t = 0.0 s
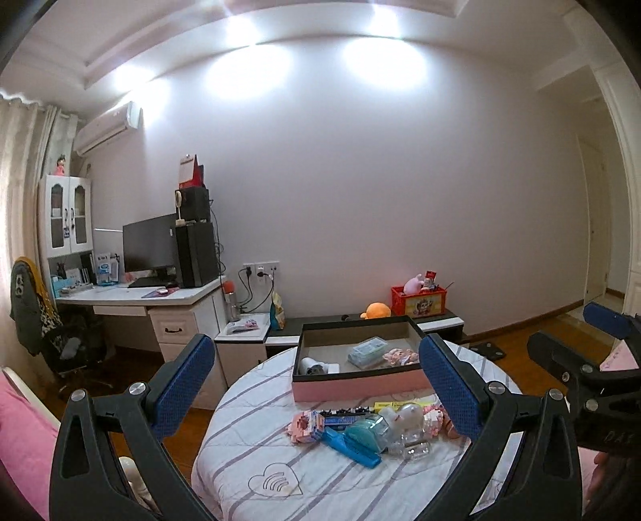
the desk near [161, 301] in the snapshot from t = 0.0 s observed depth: 1.08 m.
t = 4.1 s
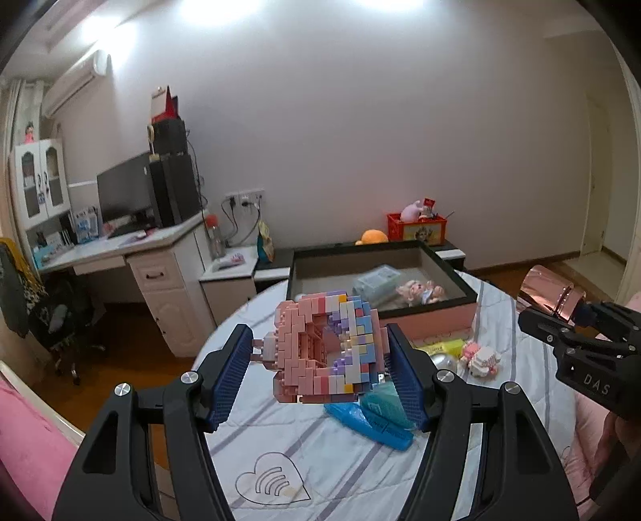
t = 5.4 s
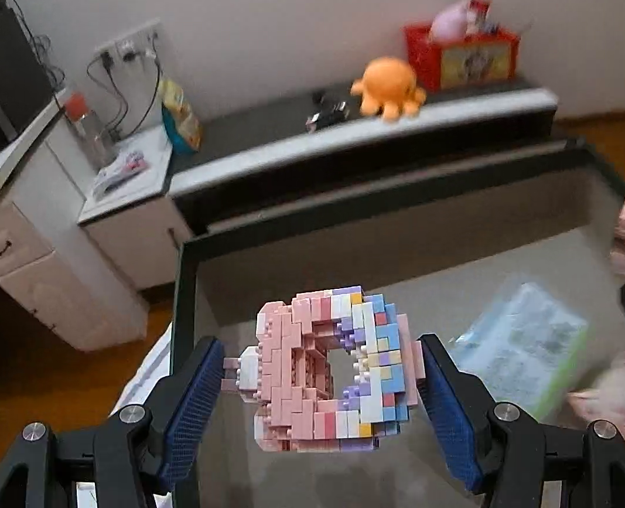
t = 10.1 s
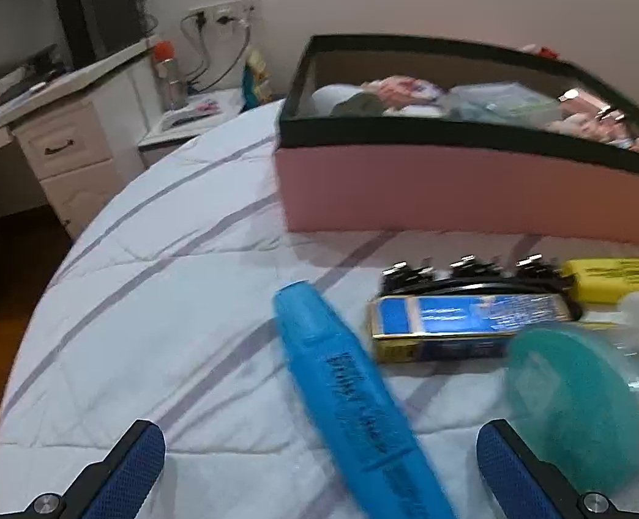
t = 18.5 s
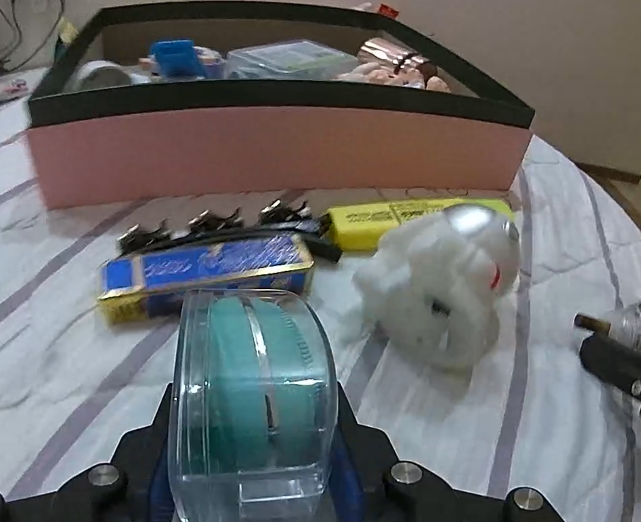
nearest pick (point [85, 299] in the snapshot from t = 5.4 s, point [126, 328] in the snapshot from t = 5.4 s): Point [85, 299] in the snapshot from t = 5.4 s.
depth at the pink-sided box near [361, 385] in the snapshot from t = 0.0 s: 0.39 m.
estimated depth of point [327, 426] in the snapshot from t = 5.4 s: 0.09 m.
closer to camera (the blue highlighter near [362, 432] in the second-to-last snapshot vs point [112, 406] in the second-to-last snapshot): The blue highlighter near [362, 432] in the second-to-last snapshot.
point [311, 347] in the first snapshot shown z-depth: 0.60 m.
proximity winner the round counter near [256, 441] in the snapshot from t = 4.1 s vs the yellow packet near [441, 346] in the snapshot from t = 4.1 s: The round counter.
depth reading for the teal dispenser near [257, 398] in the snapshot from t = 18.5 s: 0.08 m.
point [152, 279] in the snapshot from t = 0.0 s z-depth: 1.46 m.
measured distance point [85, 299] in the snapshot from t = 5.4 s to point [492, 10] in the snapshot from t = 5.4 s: 1.63 m.
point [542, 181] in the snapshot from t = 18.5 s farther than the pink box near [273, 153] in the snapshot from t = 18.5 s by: 0.08 m.
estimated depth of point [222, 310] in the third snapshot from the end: 0.22 m.
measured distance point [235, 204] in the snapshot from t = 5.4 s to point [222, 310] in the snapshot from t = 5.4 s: 0.76 m.
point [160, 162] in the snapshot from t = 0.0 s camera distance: 1.50 m.
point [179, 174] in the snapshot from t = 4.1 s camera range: 1.10 m.
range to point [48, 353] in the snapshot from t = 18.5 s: 0.12 m.
